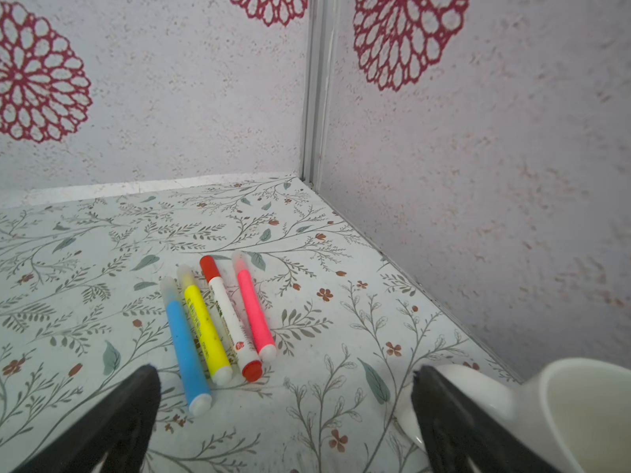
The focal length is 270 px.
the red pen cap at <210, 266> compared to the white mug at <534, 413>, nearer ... the white mug
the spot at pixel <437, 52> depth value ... 12.2 in
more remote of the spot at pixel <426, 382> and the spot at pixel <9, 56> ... the spot at pixel <9, 56>
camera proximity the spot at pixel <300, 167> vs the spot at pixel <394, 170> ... the spot at pixel <394, 170>
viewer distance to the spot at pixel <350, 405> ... 7.7 in
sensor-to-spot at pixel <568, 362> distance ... 5.4 in
